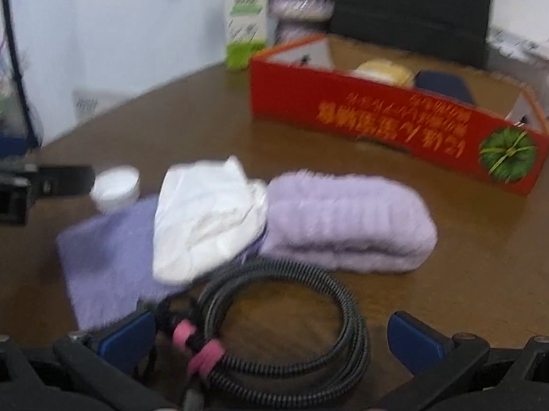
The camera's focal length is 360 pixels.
[INFO] the box seen at 500,141 depth estimate (mm): 278
[INFO] depth of the purple towel seen at 361,223 (mm): 184
[INFO] the purple towel seen at 361,223 breadth (mm): 55
[INFO] the purple towel seen at 361,223–the box seen at 500,141 distance (mm): 207
